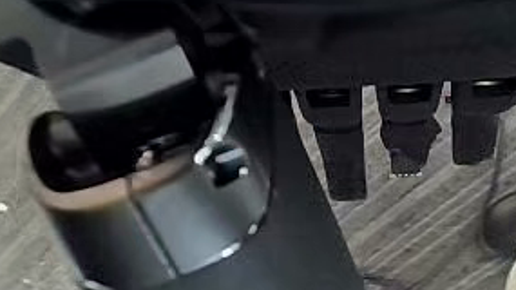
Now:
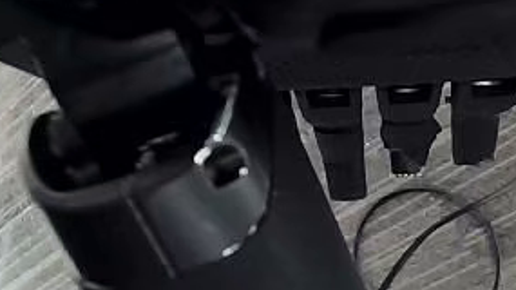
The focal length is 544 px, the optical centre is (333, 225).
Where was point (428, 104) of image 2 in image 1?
on the gripper
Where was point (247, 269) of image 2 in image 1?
on the gripper
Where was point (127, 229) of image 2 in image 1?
on the gripper
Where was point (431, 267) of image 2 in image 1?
out of view
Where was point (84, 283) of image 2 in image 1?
on the gripper
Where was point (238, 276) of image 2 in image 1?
on the gripper
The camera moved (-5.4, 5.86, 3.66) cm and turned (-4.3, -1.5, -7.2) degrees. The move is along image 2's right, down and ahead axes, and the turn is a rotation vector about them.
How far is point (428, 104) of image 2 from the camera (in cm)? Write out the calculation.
Match in image 1: it moves with the camera, so can't triangulate
Depth: about 11.4 cm
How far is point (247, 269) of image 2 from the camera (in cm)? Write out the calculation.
Match in image 1: it moves with the camera, so can't triangulate
Depth: about 6.5 cm
